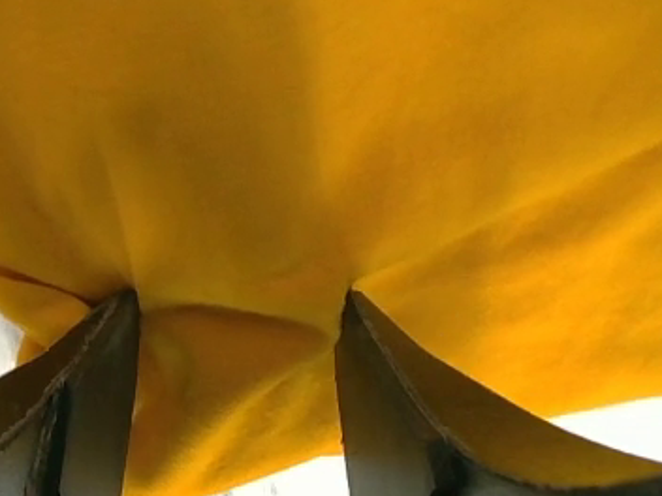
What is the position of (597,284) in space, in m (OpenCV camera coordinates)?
(0.062, 0.008, 0.183)

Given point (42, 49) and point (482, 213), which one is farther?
point (482, 213)

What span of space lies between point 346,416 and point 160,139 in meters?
0.059

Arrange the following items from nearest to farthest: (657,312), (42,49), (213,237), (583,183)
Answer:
(42,49)
(213,237)
(583,183)
(657,312)

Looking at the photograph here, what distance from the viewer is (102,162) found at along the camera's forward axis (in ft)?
0.421

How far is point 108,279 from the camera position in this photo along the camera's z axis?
0.457 ft

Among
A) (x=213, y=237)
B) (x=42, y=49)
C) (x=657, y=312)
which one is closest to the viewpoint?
(x=42, y=49)

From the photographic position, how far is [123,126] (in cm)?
12.7

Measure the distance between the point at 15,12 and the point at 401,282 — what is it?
0.096 metres

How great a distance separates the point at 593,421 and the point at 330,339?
9.9 centimetres

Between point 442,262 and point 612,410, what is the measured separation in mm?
89

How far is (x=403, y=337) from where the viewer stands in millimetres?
120

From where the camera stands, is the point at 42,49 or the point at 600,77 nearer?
the point at 42,49

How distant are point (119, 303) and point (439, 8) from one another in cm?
7.9

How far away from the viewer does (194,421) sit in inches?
6.15

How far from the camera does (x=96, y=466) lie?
105 millimetres

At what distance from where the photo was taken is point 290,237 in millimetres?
145

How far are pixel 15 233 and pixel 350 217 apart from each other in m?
0.064

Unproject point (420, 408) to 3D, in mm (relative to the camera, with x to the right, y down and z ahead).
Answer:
(10, 19, 90)

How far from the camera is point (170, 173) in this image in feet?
0.437

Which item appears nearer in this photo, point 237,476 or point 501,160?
point 501,160

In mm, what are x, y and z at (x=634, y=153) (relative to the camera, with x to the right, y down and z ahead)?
(65, -21, 166)

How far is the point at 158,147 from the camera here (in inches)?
5.12
